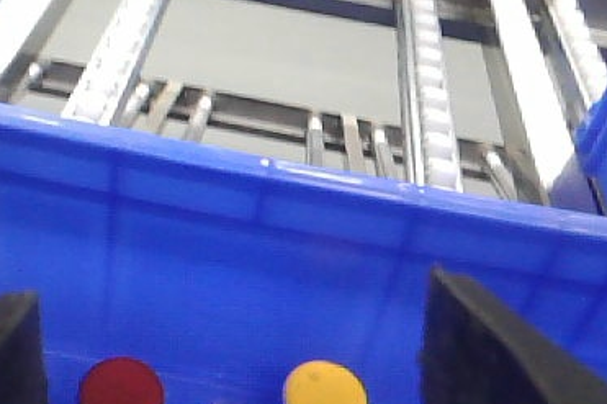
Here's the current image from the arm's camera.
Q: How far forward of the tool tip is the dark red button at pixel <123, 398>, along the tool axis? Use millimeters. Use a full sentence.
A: To be level with the dark red button at pixel <123, 398>, the gripper must still advance 198 mm.
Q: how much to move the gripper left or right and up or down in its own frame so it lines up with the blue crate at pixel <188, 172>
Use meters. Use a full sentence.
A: The alignment correction needed for the blue crate at pixel <188, 172> in the gripper's own frame is 0.017 m left and 0.080 m down.
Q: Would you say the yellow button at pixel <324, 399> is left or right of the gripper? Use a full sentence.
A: To line up with the yellow button at pixel <324, 399>, the gripper must shift right.
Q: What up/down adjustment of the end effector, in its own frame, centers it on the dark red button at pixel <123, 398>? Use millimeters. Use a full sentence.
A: The up/down move of the end effector in its own frame that lines it up with the dark red button at pixel <123, 398> is 173 mm down.
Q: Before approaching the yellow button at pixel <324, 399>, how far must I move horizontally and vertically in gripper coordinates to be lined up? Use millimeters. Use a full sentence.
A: To line the gripper up with the yellow button at pixel <324, 399> in its own frame, it should move 46 mm right and 180 mm down.
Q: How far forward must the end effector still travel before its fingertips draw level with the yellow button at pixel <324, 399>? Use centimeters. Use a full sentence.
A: Projected onto the approach axis, the distance from the fingertips to the yellow button at pixel <324, 399> comes to 20.7 cm.
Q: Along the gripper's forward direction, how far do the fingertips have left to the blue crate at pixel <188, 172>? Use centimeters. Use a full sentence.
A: The axial distance from the jaws to the blue crate at pixel <188, 172> is 23.9 cm.
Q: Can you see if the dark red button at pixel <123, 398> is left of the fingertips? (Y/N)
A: Y
